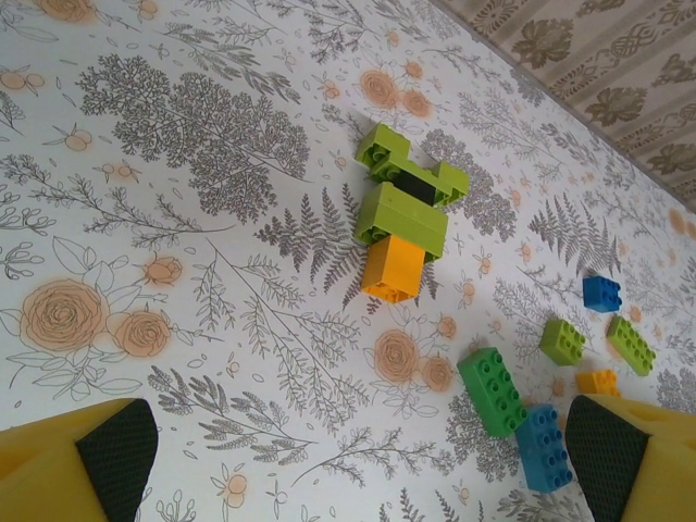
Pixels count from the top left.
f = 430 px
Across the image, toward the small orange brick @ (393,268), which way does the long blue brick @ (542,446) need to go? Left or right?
left
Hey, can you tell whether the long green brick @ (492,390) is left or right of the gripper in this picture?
right
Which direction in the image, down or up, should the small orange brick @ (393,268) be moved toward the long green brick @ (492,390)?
down
